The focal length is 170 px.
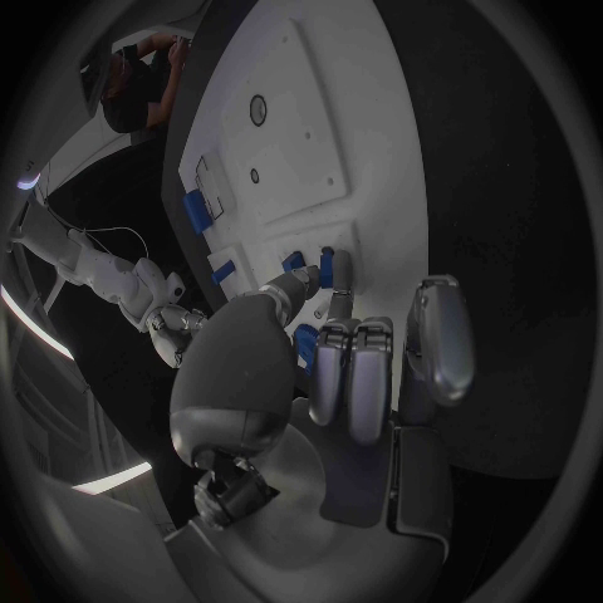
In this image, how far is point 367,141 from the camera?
3.49 inches

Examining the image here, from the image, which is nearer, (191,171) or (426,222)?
(426,222)

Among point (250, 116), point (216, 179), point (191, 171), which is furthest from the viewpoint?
point (191, 171)

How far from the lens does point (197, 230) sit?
0.853 feet

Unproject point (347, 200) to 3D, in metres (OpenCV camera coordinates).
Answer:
(0.033, -0.062, 0.119)

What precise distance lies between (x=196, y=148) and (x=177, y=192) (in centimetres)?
23.2

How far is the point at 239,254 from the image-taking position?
0.247m

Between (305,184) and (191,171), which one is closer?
(305,184)

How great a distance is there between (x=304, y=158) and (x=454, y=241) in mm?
118

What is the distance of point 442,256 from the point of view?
0.319 feet

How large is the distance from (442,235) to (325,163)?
9.1 centimetres

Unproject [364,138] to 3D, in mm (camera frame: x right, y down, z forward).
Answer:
(39, -85, 88)

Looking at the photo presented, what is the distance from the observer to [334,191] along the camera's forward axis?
0.113 meters

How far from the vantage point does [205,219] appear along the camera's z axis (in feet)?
0.851

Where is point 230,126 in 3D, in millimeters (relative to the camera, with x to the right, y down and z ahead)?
(-78, -149, 135)

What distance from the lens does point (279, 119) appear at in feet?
0.347

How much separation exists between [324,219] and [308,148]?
0.049 m

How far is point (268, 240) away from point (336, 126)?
0.400 ft

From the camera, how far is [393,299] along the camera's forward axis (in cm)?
13.5

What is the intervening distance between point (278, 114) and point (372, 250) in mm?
116

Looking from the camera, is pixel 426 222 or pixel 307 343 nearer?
pixel 426 222

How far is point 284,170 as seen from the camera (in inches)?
5.06

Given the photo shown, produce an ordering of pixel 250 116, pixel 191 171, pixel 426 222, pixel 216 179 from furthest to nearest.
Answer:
pixel 191 171
pixel 216 179
pixel 250 116
pixel 426 222
